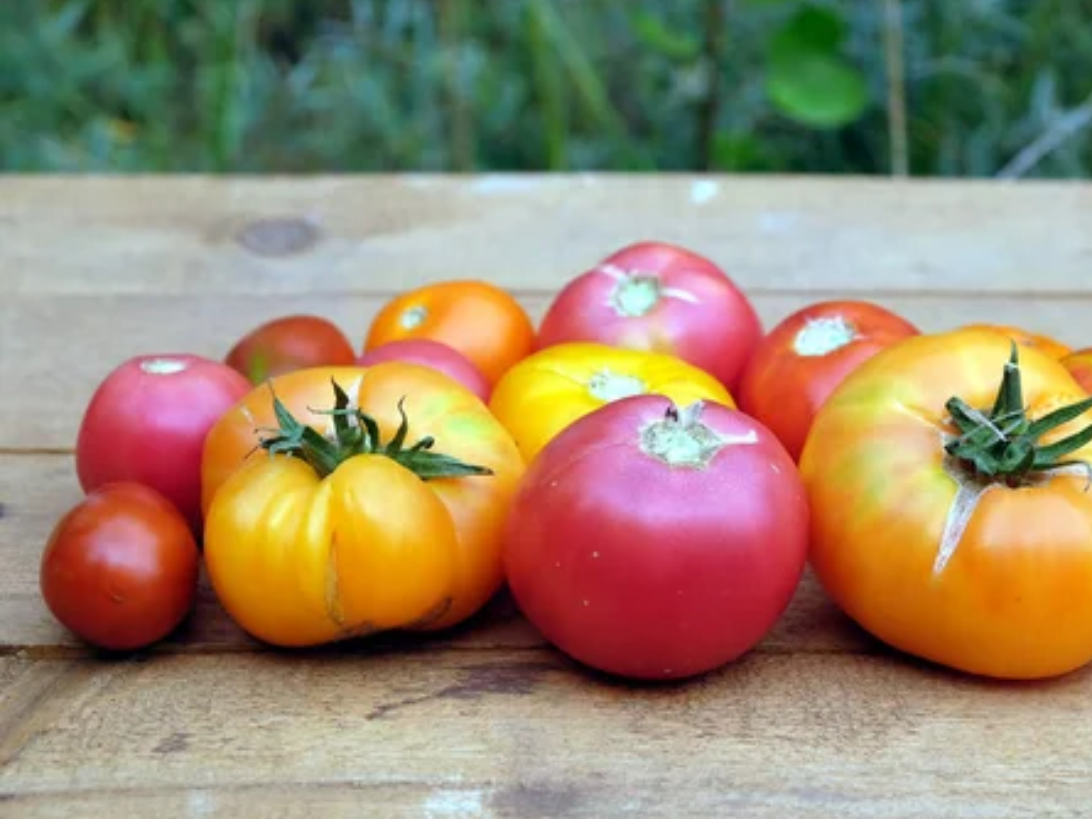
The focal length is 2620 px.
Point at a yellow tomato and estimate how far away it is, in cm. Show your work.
Pixel: (590, 388)
Endpoints: (492, 403), (715, 378)
Size in pixels = √((715 - 492)² + (403 - 378)²) = 224 px
True size ≈ 6.7 cm
Distance from the camera = focal length × true size / size in pixels = 2620 × 6.7 / 224 = 78.4 cm
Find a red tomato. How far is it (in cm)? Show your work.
Pixel: (658, 538)
Endpoints: (509, 582), (803, 491)
Size in pixels = √((803 - 509)² + (582 - 491)²) = 308 px
True size ≈ 8.2 cm
Distance from the camera = focal length × true size / size in pixels = 2620 × 8.2 / 308 = 69.8 cm
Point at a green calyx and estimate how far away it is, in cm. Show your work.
Pixel: (357, 442)
Endpoints: (263, 432), (492, 472)
Size in pixels = √((492 - 263)² + (472 - 432)²) = 232 px
True size ≈ 6.3 cm
Distance from the camera = focal length × true size / size in pixels = 2620 × 6.3 / 232 = 71.1 cm
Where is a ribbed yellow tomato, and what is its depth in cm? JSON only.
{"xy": [975, 506], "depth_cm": 70.7}
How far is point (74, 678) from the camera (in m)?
0.724
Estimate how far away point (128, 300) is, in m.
1.020
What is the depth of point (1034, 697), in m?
0.720
